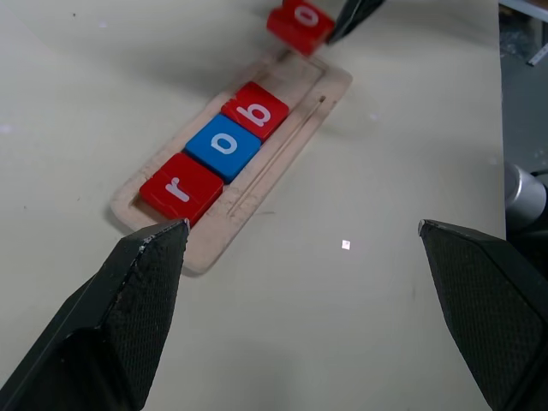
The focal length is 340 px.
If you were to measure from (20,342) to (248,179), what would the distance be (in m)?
0.120

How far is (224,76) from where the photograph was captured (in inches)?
8.27

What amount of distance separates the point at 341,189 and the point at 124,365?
0.151 meters

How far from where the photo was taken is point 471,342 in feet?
0.252

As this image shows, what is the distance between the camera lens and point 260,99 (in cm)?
20.0

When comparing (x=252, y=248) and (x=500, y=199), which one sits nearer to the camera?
(x=252, y=248)

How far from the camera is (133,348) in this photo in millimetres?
66

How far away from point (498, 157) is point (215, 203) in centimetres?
19.3

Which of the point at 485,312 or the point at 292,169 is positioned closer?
the point at 485,312

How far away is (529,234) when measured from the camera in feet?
1.127

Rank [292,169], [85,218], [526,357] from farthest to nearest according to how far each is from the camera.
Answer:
[292,169] > [85,218] > [526,357]

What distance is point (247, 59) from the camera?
219mm

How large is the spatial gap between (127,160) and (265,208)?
7.5 cm

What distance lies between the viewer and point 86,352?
2.24 inches

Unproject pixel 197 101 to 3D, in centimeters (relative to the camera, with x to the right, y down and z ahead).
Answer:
(-4.5, -6.2, 19.8)

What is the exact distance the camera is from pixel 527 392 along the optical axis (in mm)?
61

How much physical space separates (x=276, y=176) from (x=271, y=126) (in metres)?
0.031

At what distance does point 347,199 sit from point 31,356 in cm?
16.0

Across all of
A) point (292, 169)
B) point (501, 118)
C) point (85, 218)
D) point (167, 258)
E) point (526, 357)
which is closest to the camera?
point (526, 357)

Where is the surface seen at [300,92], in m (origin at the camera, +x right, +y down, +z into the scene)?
(0.017, -0.073, 0.215)

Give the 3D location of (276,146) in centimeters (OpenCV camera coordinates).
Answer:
(0.1, -3.4, 19.3)

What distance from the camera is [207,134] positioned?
18.3cm
